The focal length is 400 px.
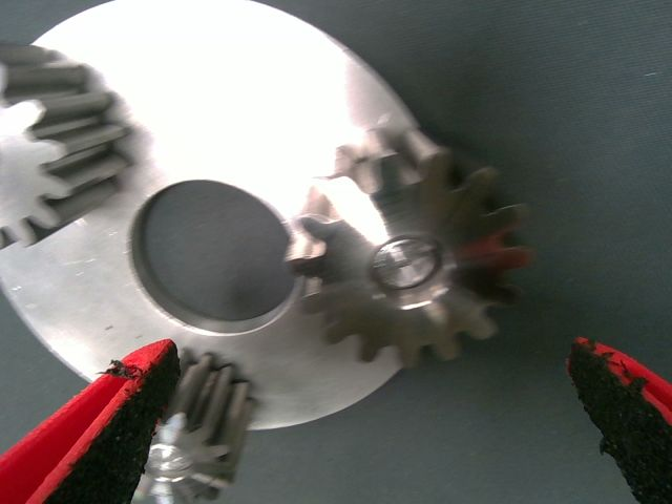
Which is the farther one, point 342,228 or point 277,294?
point 277,294

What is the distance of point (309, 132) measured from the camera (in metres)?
0.103

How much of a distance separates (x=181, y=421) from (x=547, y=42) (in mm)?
141

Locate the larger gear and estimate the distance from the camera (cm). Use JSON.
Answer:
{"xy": [415, 263], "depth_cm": 8.9}

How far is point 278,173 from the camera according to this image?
4.25 inches

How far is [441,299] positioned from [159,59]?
0.087 metres

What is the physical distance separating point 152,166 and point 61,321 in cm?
6.5

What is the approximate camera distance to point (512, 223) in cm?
8.4

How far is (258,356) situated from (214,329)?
17 mm

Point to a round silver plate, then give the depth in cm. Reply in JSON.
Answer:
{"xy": [242, 95], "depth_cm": 9.9}

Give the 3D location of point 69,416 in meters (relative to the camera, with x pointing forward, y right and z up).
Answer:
(0.068, -0.046, -0.029)

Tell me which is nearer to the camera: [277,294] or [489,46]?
[489,46]

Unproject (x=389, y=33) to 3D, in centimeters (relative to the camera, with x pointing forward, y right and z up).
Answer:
(10.0, 1.2, 5.3)

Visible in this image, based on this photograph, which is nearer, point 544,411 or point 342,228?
point 342,228

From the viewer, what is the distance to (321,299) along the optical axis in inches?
3.55

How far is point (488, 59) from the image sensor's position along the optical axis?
10.2 centimetres

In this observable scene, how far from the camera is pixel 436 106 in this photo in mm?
106

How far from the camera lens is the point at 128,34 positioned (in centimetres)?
9.3

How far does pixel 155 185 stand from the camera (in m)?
0.109
